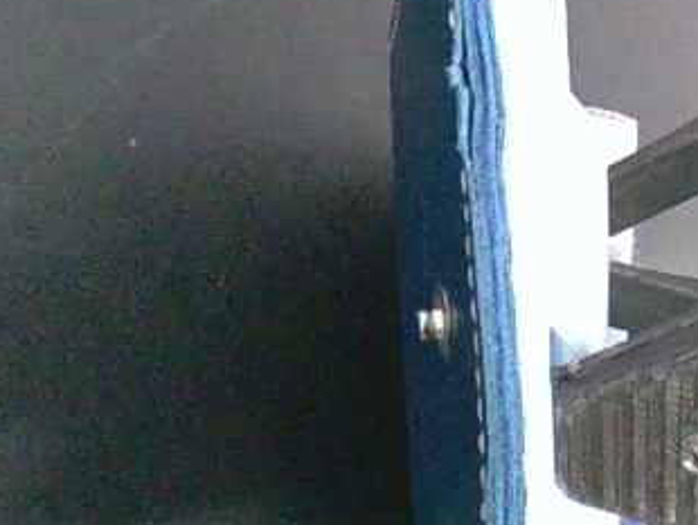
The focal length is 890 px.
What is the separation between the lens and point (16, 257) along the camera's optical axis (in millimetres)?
140

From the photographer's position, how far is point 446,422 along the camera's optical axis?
0.094 meters

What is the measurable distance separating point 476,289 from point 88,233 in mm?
86

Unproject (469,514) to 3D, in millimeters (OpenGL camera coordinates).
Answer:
(12, -25, -84)

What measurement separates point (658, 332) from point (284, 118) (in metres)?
0.095

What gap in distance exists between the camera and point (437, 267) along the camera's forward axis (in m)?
0.091

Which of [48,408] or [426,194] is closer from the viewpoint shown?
[426,194]

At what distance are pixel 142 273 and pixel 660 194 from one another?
0.087m

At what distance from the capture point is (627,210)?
0.148m

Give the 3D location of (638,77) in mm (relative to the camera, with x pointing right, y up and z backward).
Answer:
(83, 54, -250)

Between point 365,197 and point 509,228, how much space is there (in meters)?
0.104

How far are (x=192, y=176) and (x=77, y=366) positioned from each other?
0.038 meters

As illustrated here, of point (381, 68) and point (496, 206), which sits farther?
point (381, 68)

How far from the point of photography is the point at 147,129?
157 millimetres

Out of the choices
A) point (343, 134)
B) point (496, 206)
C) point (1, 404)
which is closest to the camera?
point (496, 206)

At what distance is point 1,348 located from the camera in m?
0.136

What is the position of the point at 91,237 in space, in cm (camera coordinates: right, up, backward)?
(-3.9, 0.4, -14.7)

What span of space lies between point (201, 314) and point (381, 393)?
1.56 inches

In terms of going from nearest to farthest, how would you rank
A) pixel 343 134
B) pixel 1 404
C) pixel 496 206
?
pixel 496 206
pixel 1 404
pixel 343 134

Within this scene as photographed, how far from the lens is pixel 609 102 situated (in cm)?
23.8

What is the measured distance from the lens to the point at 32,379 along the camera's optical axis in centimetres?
13.7

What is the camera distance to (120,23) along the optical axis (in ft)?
0.518

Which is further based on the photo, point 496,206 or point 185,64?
point 185,64
